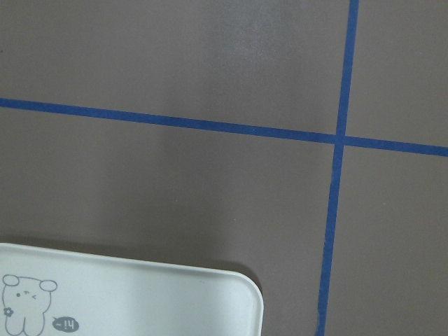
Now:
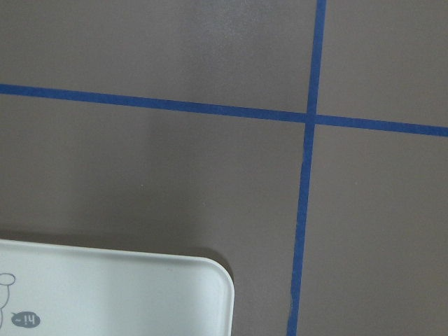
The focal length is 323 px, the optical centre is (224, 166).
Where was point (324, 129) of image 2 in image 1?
[353, 150]
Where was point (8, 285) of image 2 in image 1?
[50, 292]
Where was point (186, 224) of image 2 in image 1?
[217, 238]
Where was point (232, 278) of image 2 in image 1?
[261, 292]
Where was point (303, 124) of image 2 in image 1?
[332, 145]
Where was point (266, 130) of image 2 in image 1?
[296, 150]
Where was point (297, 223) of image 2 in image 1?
[325, 241]
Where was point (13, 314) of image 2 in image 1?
[54, 319]
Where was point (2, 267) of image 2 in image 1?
[45, 274]
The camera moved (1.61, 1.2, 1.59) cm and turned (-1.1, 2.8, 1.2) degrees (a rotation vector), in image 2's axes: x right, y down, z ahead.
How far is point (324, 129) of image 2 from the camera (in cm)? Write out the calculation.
Match in image 1: (353, 150)
Lens distortion: small
Without the rotation = (353, 150) rotated by (1.1, -2.8, -1.2) degrees = (335, 142)
Disparity in y = 142 - 129 = 13 px
Pixels from centre = 142 - 166 = -24 px
Depth = (focal length * move down - pixels from centre * move ahead) / disparity = (323 * 1.2 - (-24) * 1.59) / 13 = (387.6 - (-38.16)) / 13 = 425.76 / 13 = 32.8 cm
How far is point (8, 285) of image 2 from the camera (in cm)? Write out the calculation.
Match in image 1: (50, 292)
Lens distortion: small
Without the rotation = (50, 292) rotated by (1.1, -2.8, -1.2) degrees = (33, 292)
Disparity in x = 33 - 8 = 25 px
Pixels from centre = 33 - 224 = -191 px
Depth = (focal length * move right - pixels from centre * move ahead) / disparity = (323 * 1.61 - (-191) * 1.59) / 25 = (520.03 - (-303.69)) / 25 = 823.72 / 25 = 32.9 cm
